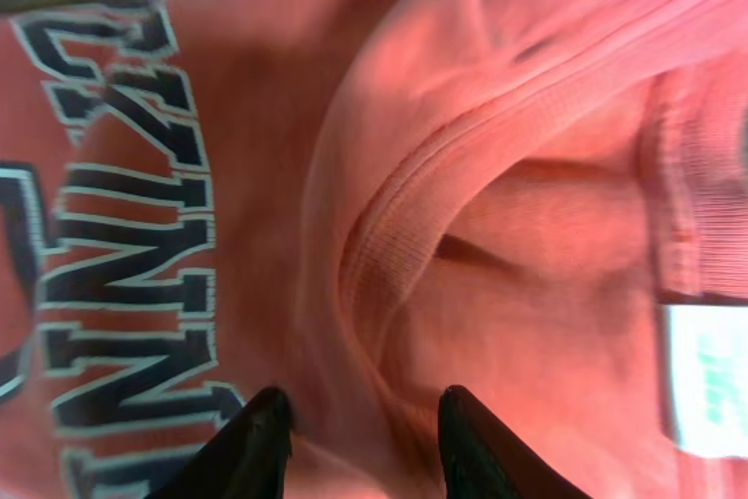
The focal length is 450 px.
Prompt: Find the offset of the white neck tag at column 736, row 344 from the fingertip point, expressed in the gripper frame.
Response: Right by 9 centimetres, up by 1 centimetre and forward by 1 centimetre.

Prompt: how far should the hand go to the side and up or down to be in front of the T-shirt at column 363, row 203
Response: Right by 0 centimetres and up by 4 centimetres.

Prompt: what's the forward distance to the T-shirt from the fingertips along the gripper's pointing direction
Response: 3 centimetres.

